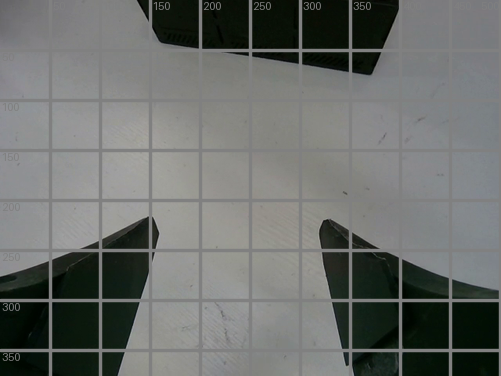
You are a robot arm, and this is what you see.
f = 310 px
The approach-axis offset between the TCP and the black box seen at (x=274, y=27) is 231 mm.
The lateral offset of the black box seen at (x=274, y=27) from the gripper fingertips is 28 mm right.
